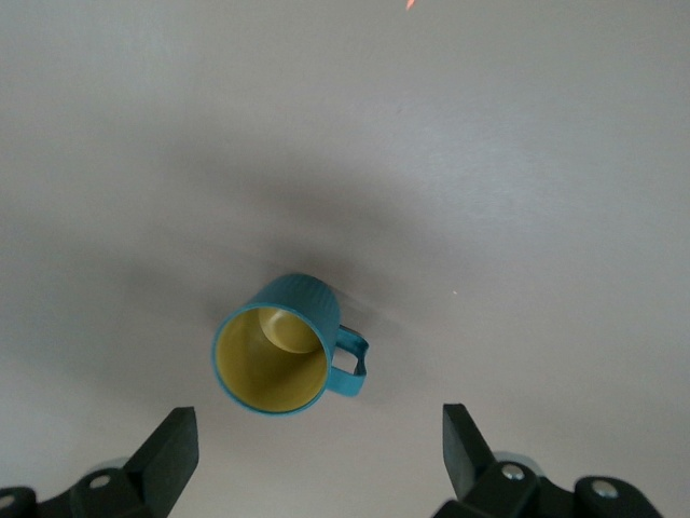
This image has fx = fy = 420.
depth from camera for the spot at [601, 500]
(Unit: millimeters) Just the number. 91
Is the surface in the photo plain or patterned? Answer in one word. Plain
Along the viewing direction, how far away is the spot at [485, 348]? (Unit: millimeters) Just the number. 355
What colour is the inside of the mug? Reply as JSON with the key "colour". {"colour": "yellow"}
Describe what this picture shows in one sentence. A mug lies on its side on a plain pale surface, with the two dark jaws of a gripper visible at the bottom of the view.
Work out how far the spot at [150, 274] is from the camera's viewpoint. (Unit: millimeters) Just the number. 375
So how far away from us is the cup at [283, 345] in this picture? (Unit: millimeters) Just the number. 366
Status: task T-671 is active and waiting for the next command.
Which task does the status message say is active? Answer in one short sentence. The active task is T-671.
